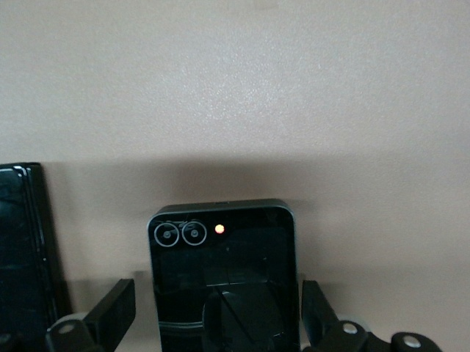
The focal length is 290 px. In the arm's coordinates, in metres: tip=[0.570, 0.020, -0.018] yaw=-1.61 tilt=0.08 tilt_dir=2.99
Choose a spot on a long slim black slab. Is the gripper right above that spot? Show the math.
Long slim black slab: at (23, 243)
Spot straight below the gripper: (219, 286)
Error right in the picture ≈ -0.095 m
Error up in the picture ≈ 0.036 m
Picture right, in the arm's axes = (cos(yaw), sin(yaw)) = (cos(-1.61), sin(-1.61)) = (-0.039, -0.999)
Picture up, in the arm's axes = (-sin(yaw), cos(yaw)) = (0.999, -0.039)
Move = error right * picture right + error up * picture up = -0.095 * (-0.039, -0.999) + 0.036 * (0.999, -0.039) = (0.040, 0.094) m
Goal = tip + move = (0.570, 0.020) + (0.040, 0.094) = (0.610, 0.114) m
Length of the move = sqrt(0.040^2 + 0.094^2) = 0.102 m
Lined up (within 0.02 m)? 0.102 >= 0.02, so no
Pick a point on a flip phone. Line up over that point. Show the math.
Flip phone: at (221, 248)
Spot straight below the gripper: (219, 286)
Error right in the picture ≈ 0.004 m
Error up in the picture ≈ 0.034 m
Picture right, in the arm's axes = (cos(yaw), sin(yaw)) = (cos(-1.61), sin(-1.61)) = (-0.039, -0.999)
Picture up, in the arm's axes = (-sin(yaw), cos(yaw)) = (0.999, -0.039)
Move = error right * picture right + error up * picture up = 0.004 * (-0.039, -0.999) + 0.034 * (0.999, -0.039) = (0.034, -0.005) m
Goal = tip + move = (0.570, 0.020) + (0.034, -0.005) = (0.604, 0.015) m
Length of the move = sqrt(0.034^2 + (-0.005)^2) = 0.034 m
Lined up before the move (within 0.02 m)? 0.034 >= 0.02, so no
